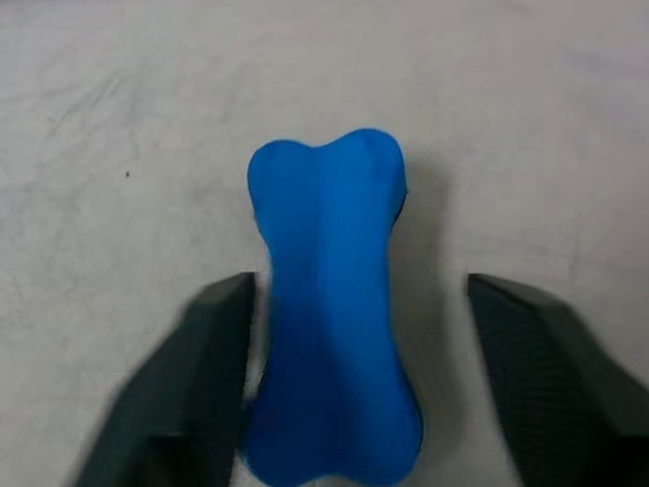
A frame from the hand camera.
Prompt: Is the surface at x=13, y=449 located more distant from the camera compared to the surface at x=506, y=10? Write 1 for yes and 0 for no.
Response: 0

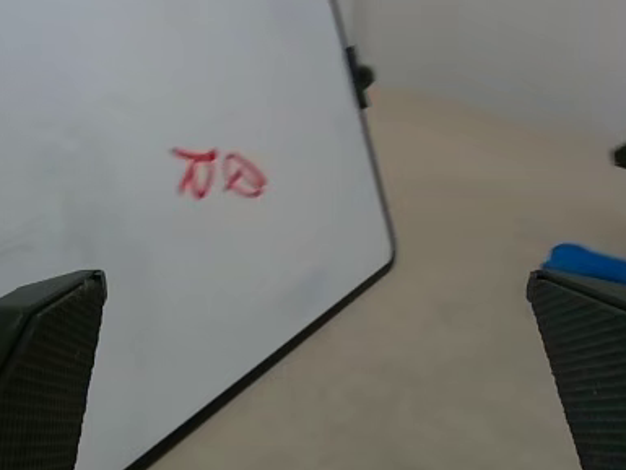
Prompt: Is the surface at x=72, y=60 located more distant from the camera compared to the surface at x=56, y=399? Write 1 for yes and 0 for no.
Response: 1

